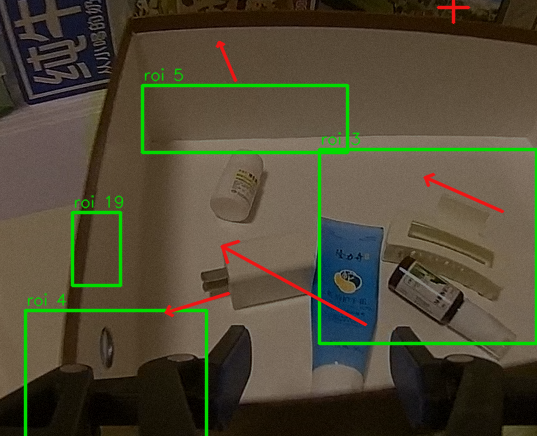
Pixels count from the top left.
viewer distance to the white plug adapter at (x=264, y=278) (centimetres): 28.1
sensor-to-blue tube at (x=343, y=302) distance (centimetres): 29.7
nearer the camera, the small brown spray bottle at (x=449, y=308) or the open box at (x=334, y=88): small brown spray bottle
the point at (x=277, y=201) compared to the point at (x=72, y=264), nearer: point at (x=72, y=264)
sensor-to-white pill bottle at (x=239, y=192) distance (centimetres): 32.8
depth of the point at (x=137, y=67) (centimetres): 32.1
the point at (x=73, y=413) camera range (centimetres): 7.7
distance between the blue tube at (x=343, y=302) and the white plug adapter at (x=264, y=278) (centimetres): 5.3
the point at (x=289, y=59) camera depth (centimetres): 33.0
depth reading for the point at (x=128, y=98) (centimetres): 29.4
